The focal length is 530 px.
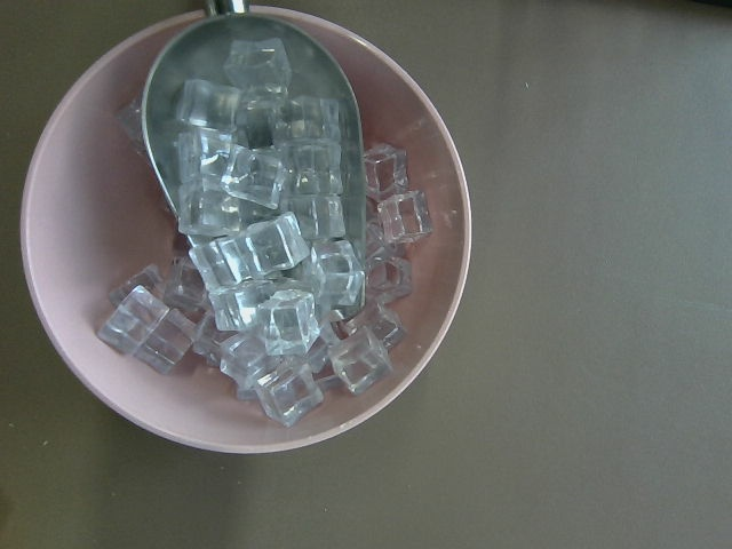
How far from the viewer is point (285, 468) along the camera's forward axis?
33.4 centimetres

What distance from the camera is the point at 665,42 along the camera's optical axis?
0.348 metres

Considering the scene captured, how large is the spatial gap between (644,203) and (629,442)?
15.6 cm

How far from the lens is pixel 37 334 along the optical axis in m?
0.328

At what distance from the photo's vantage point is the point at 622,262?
1.130 ft

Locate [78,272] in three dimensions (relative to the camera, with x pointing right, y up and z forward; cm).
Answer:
(-14.2, 0.0, 26.0)

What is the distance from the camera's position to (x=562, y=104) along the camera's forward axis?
344 mm

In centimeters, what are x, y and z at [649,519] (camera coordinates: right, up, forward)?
(18.4, -16.1, 34.4)

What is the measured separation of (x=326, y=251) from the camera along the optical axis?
0.246m

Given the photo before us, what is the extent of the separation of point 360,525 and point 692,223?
0.955 feet

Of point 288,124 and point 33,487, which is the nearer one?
point 288,124

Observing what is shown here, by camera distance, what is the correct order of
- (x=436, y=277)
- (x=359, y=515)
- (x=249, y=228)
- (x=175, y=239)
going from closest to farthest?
(x=249, y=228), (x=436, y=277), (x=175, y=239), (x=359, y=515)

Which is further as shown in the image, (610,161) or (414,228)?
(610,161)

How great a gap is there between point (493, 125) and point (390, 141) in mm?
91

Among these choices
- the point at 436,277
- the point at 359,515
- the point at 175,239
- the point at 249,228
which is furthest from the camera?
the point at 359,515

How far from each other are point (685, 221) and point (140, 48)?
0.337 m

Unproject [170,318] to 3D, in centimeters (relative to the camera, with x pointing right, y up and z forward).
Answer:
(-10.1, -2.3, 27.1)

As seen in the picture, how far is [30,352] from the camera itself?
328 mm

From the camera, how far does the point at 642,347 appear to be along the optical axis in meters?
0.344

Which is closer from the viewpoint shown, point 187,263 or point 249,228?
point 249,228

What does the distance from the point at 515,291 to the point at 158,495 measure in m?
0.260

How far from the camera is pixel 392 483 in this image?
1.105 feet

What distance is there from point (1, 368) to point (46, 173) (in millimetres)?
160
